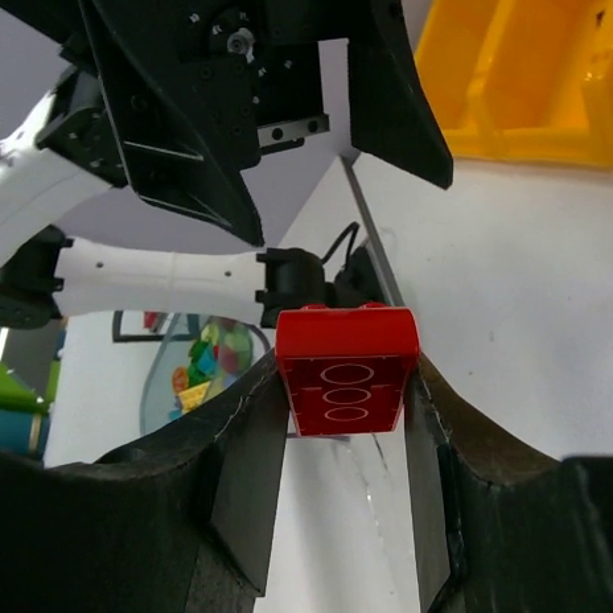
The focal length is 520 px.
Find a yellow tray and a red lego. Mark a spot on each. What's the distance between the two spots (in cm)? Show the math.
Yellow tray: pixel (543, 70), depth ≈ 46.3 cm
Red lego: pixel (346, 361), depth ≈ 12.2 cm
Difference in the image plane ≈ 27.1 cm
Depth difference = 46.3 − 12.2 = 34.1 cm
Straight-line distance = √(difference in the image plane² + depth difference²) = √(27.1² + 34.1²) = 43.6 cm
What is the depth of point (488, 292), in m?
0.49
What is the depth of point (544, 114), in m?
0.47
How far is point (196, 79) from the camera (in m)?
0.21
